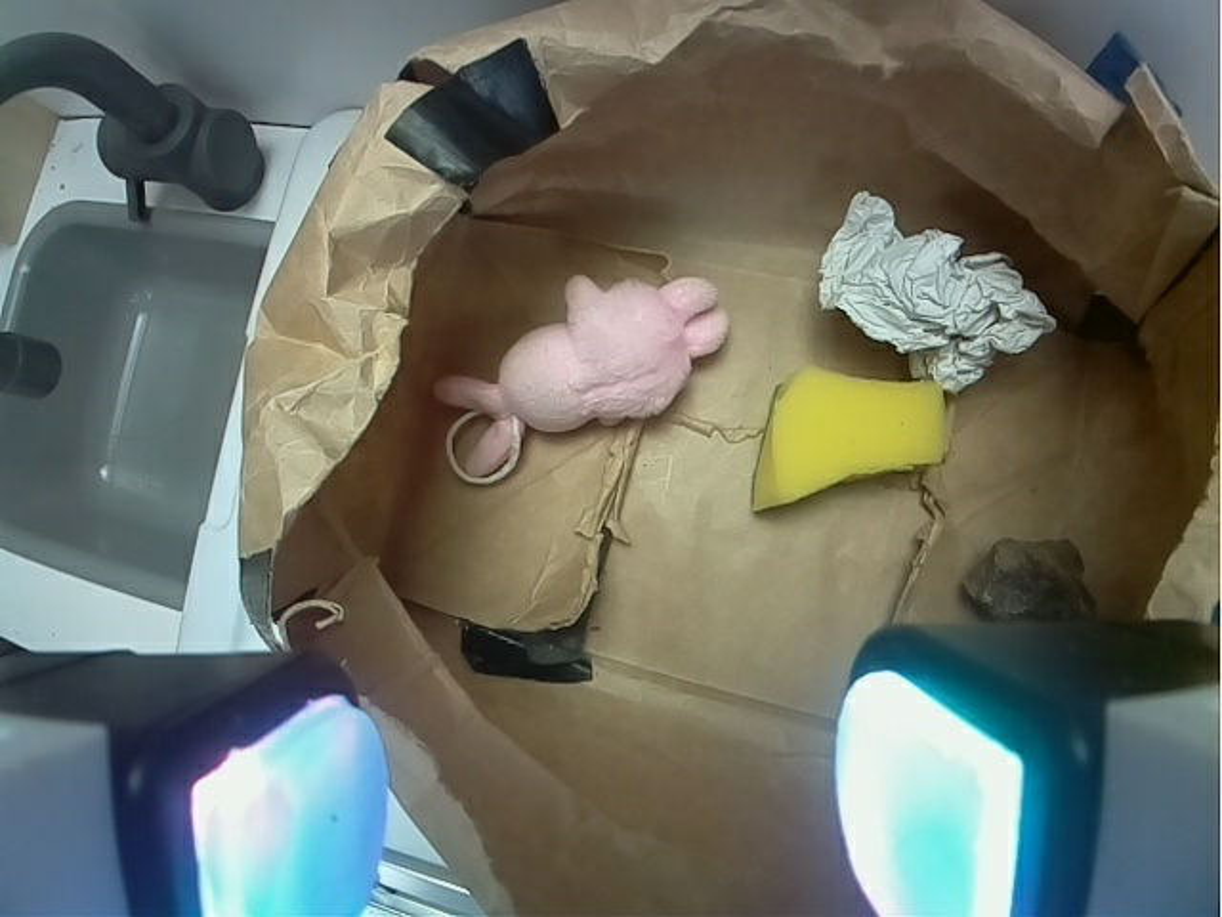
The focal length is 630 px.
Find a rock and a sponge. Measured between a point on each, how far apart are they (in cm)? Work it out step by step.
Rock: at (1028, 577), depth ~ 19.1 cm
Sponge: at (850, 436), depth ~ 19.8 cm
Offset across the image ~ 7.1 cm
Depth offset = 19.8 - 19.1 = 0.7 cm
Straight-line distance = sqrt(offset across the image**2 + depth offset**2) = sqrt(7.1**2 + 0.7**2) = 7.1 cm
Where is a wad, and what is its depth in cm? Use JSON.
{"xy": [927, 291], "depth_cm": 18.0}
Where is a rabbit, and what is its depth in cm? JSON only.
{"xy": [602, 358], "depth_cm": 20.0}
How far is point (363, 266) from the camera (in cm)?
14.9
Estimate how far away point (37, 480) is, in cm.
34.1
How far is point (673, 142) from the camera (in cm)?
21.6
